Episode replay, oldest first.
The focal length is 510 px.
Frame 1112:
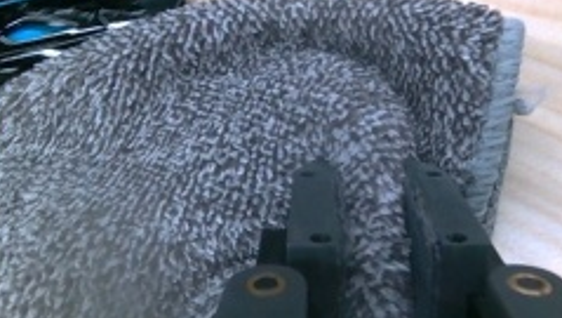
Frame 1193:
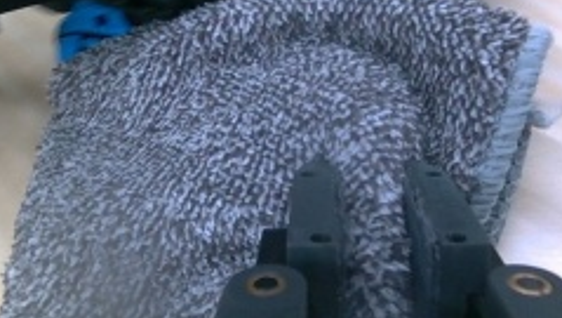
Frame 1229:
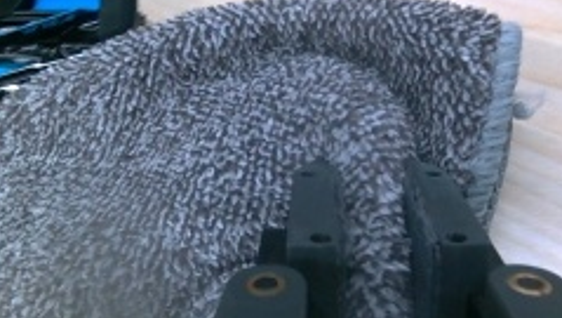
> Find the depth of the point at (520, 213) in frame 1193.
The camera is 12.3 cm from the point at (520, 213) in frame 1193.
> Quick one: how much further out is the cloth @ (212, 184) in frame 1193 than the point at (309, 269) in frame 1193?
I'd say 2.7 cm.
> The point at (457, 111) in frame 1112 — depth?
Estimated at 8.8 cm.
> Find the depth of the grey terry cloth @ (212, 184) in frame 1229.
9.7 cm.
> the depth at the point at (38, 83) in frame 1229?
I'd estimate 11.9 cm.
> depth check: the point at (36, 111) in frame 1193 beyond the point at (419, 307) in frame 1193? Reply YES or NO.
YES
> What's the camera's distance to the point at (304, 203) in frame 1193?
Estimated at 7.9 cm.
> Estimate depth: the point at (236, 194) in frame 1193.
It's 9.4 cm away.
